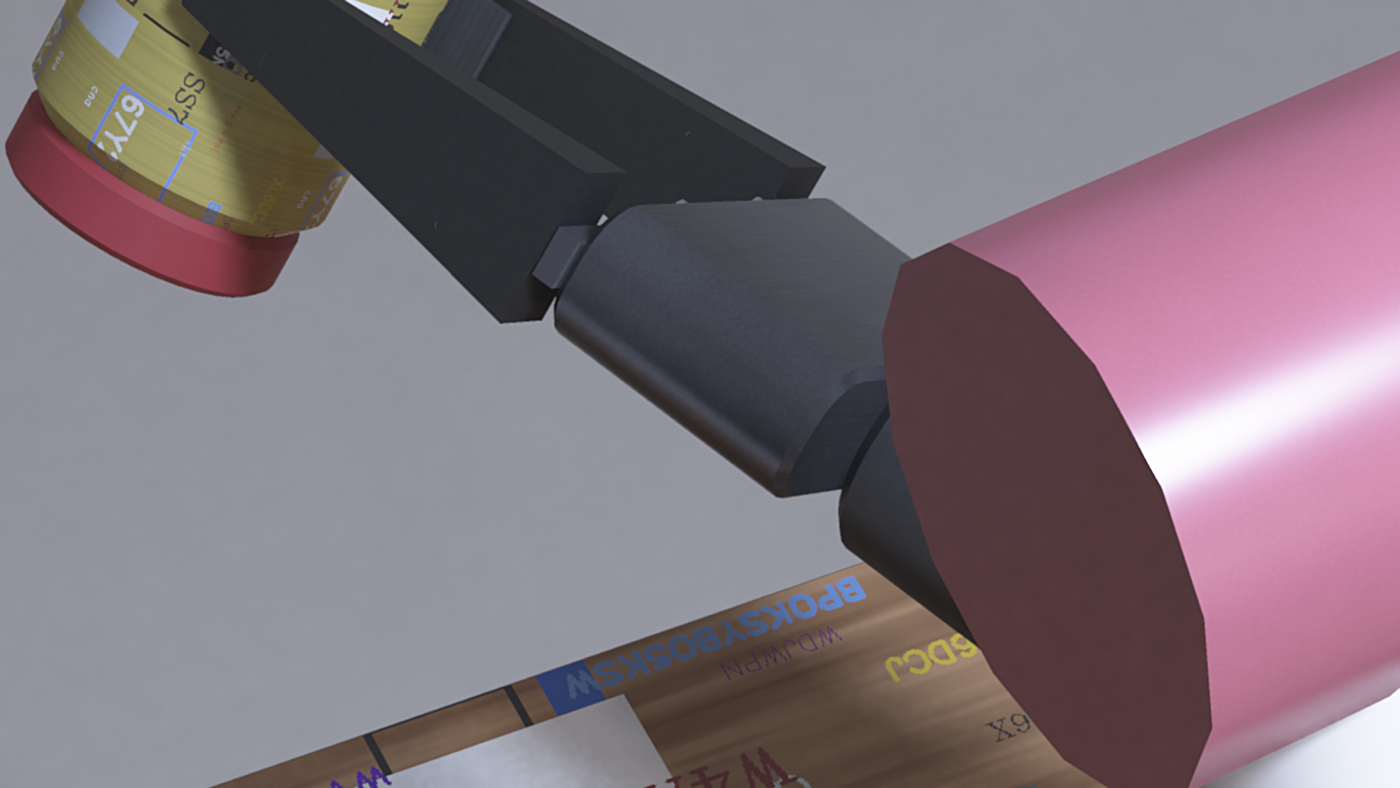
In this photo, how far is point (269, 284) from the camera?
118.5 centimetres

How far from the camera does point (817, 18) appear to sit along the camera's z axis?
249.4 centimetres

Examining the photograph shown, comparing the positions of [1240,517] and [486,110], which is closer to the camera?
[1240,517]

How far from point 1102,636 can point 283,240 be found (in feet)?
1.306

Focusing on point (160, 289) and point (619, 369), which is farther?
point (160, 289)

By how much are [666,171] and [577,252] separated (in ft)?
0.308

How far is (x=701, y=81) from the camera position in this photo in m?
2.466

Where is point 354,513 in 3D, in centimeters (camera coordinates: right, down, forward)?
(-14.0, 4.8, 229.0)

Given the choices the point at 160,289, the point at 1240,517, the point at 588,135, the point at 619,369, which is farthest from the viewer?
the point at 160,289

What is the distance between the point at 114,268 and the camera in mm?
2387

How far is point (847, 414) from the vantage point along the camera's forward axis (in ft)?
3.523

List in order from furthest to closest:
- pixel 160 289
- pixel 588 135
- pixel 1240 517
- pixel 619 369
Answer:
pixel 160 289 > pixel 588 135 > pixel 619 369 > pixel 1240 517

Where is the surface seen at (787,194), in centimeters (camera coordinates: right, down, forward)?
(1.8, -4.1, 116.9)

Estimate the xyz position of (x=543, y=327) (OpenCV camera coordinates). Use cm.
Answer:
(-6.5, -2.8, 236.2)

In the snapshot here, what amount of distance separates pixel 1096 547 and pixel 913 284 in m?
0.051

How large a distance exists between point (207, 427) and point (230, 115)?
46.57 inches

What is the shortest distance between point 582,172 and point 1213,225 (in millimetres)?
297

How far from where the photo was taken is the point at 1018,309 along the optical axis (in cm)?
79.8

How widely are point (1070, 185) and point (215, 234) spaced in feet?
4.218

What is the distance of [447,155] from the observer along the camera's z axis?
1099mm

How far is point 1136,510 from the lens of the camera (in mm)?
789

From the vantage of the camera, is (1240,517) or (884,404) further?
(884,404)

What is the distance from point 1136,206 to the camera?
80.7 centimetres
